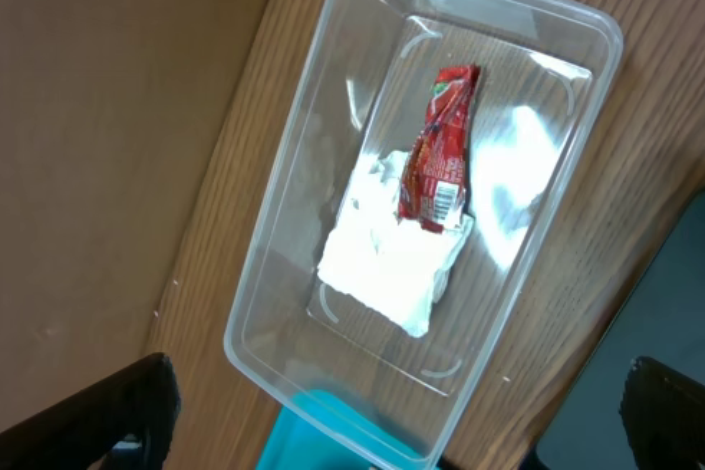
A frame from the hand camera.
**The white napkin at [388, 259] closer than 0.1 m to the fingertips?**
no

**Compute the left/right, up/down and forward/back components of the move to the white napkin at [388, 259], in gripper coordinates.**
left 0.010 m, down 0.135 m, forward 0.276 m

